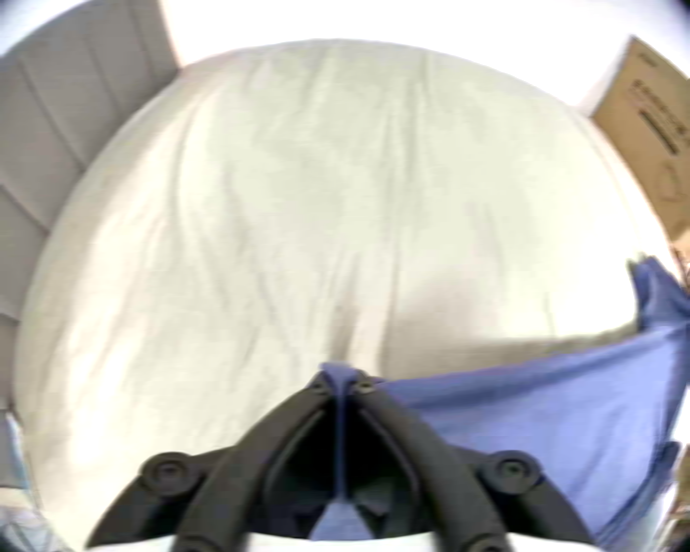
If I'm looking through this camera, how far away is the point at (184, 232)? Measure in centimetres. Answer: 20.8
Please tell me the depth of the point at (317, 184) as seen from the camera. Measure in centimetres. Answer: 23.3
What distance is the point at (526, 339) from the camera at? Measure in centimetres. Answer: 17.5
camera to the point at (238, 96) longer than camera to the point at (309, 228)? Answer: Yes.
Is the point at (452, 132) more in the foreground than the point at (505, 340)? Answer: No.
